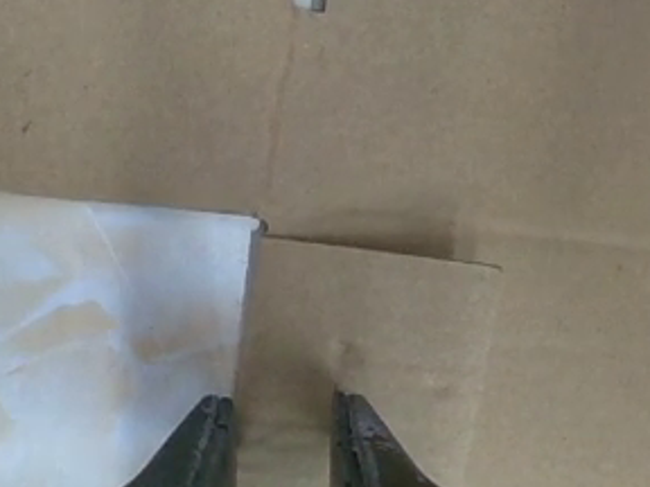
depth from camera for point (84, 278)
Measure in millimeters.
About 139 millimeters.

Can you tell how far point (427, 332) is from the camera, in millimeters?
160 millimeters from the camera.

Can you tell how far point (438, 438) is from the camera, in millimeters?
Its depth is about 166 millimeters.

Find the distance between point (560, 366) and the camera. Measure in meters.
It's 0.171 meters away.

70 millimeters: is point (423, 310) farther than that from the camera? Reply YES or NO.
YES.

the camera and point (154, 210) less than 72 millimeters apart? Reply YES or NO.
NO.

